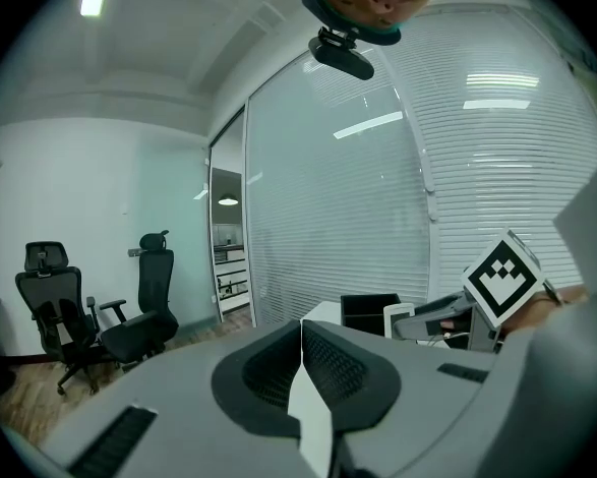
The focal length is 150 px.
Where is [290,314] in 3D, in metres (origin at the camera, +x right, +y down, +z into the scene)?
(-0.053, 0.488, 0.922)

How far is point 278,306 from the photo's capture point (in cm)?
99.4

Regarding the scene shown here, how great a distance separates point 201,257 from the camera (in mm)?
1718

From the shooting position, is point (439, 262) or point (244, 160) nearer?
point (439, 262)

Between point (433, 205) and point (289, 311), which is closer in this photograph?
point (433, 205)

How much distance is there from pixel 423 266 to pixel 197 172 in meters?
2.289

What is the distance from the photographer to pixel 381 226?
0.563 m

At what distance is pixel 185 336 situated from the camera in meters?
1.443

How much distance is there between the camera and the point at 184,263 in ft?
5.072

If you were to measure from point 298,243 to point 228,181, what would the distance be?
1734 mm

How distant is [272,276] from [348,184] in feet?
2.397

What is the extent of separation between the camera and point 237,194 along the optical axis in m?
2.067

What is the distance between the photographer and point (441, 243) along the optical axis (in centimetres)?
42.5

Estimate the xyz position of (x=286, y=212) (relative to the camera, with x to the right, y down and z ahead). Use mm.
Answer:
(-71, -158, 884)

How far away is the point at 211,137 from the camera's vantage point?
1634 millimetres

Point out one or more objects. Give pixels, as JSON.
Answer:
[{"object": "organizer", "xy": [369, 311]}]

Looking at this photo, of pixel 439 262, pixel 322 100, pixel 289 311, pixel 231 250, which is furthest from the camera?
pixel 231 250

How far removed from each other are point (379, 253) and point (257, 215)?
2.678 feet
